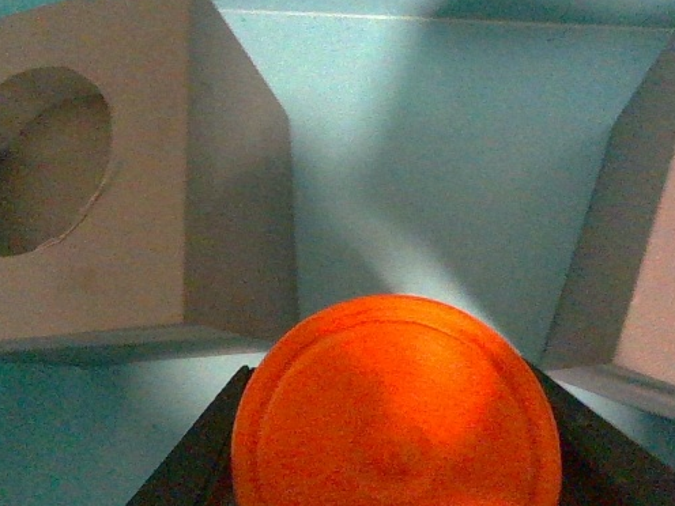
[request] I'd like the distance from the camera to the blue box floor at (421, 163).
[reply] The blue box floor at (421, 163) appears at a camera distance of 18.8 centimeters.
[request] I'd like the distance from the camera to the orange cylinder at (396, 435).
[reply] The orange cylinder at (396, 435) appears at a camera distance of 7.8 centimeters.
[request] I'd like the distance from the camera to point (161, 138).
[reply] Point (161, 138) appears at a camera distance of 11.5 centimeters.
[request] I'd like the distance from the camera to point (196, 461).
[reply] Point (196, 461) appears at a camera distance of 7.2 centimeters.
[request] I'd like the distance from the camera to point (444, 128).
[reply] Point (444, 128) appears at a camera distance of 18.9 centimeters.
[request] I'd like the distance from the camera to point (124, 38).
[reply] Point (124, 38) appears at a camera distance of 12.4 centimeters.
